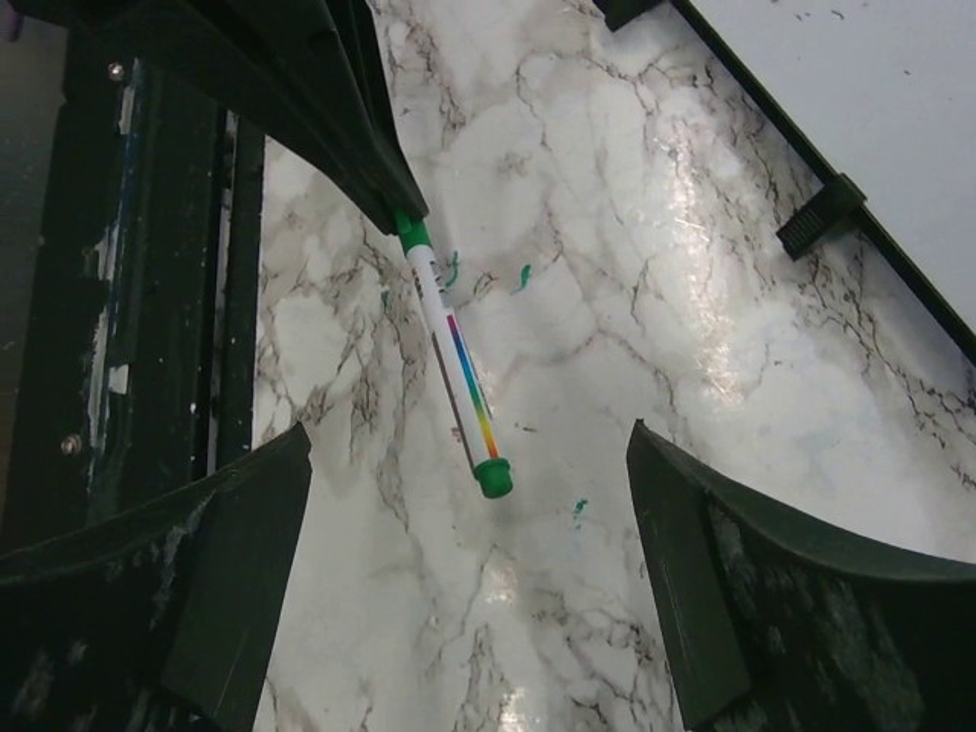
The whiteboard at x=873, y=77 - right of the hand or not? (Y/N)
Y
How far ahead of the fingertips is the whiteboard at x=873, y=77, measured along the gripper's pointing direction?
12.2 cm
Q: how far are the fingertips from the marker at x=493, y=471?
1.9 cm
